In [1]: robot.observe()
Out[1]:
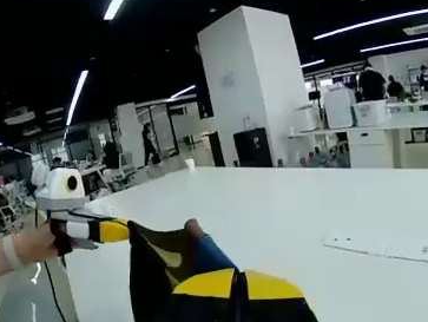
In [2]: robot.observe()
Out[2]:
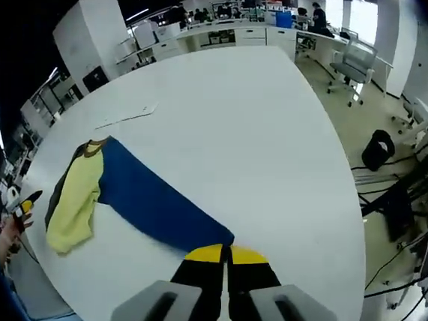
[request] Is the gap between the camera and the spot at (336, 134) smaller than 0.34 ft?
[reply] no
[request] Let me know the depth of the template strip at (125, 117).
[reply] 1.5 ft
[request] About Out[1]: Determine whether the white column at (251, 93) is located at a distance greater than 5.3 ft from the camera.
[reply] yes
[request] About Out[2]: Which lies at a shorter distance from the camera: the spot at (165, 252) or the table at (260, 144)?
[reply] the spot at (165, 252)
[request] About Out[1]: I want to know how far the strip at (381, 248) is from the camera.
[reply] 1.4 ft
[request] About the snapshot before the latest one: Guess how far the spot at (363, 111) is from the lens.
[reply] 6.6 ft
